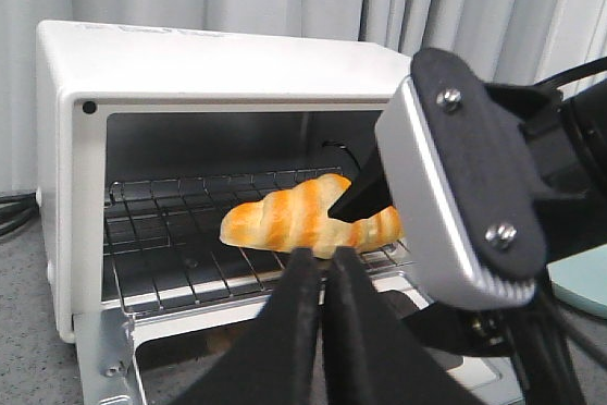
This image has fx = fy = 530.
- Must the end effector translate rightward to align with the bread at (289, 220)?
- No.
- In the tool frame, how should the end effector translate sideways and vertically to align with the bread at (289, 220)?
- Left by 0.023 metres and down by 0.128 metres.
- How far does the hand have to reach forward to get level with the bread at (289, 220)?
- 0.254 metres.
